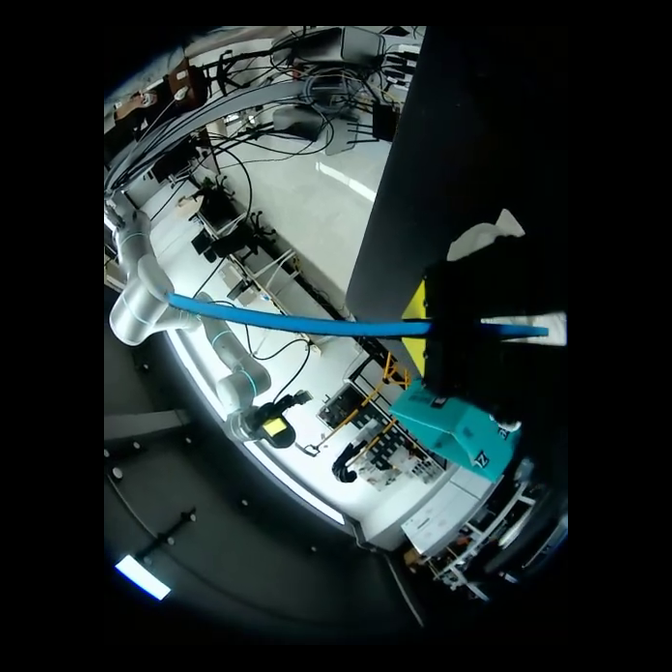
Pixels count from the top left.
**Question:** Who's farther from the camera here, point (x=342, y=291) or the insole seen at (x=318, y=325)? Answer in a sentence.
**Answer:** Point (x=342, y=291) sits farther back.

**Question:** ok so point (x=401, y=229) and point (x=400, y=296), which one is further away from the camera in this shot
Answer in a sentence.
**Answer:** Point (x=400, y=296) is further.

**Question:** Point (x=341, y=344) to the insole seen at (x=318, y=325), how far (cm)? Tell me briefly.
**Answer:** Around 319 centimetres.

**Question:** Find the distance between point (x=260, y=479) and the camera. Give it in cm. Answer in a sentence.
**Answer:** It's 243 centimetres away.

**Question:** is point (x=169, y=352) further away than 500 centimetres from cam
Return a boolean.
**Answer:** false

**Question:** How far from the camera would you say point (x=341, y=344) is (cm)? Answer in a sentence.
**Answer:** It's 327 centimetres away.

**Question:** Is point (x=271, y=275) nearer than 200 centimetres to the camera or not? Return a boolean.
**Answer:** false

